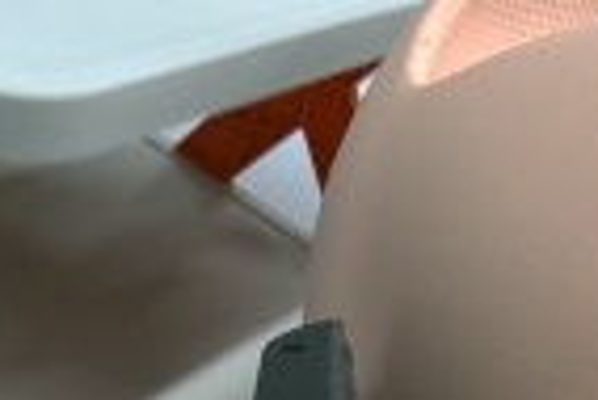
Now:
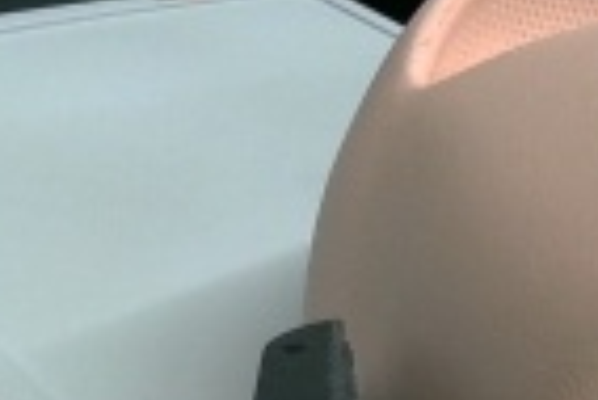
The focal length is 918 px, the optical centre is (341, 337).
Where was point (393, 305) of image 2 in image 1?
moved
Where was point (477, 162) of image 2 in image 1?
moved
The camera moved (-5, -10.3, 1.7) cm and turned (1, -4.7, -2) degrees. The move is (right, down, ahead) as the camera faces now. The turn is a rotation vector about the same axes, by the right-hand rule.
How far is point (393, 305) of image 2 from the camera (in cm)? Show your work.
Same point in image 1: it moved, so can't triangulate
Estimated depth ≈ 9.8 cm
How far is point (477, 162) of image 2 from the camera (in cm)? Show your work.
Same point in image 1: it moved, so can't triangulate
Estimated depth ≈ 9.5 cm
